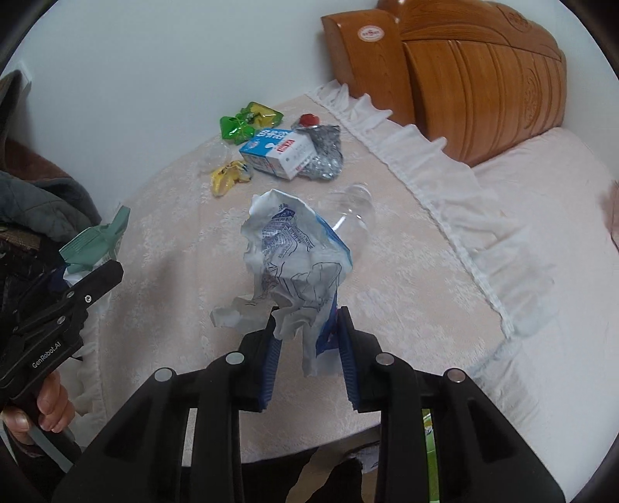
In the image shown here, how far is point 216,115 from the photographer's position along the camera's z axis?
44.0 centimetres

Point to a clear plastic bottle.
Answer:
(354,211)

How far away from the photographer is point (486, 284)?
0.189 meters

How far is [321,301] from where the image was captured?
0.316ft

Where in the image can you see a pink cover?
(542, 232)

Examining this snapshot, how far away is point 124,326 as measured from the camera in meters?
0.289

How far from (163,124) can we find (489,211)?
0.608 metres

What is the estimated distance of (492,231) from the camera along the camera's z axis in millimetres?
201

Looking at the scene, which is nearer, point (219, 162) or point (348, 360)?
point (348, 360)

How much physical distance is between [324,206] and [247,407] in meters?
0.256

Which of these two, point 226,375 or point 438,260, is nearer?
point 226,375

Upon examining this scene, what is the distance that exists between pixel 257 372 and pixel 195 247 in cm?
29.3

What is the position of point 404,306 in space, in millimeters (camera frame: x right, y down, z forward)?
(90, 49, 210)

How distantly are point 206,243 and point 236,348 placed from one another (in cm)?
15.8

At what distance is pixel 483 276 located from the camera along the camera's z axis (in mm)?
194

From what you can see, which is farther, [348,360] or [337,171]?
[337,171]

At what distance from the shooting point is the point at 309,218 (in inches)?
4.30

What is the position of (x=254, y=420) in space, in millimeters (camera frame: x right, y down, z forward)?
(-53, 163, 190)

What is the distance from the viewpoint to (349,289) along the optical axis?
0.764ft
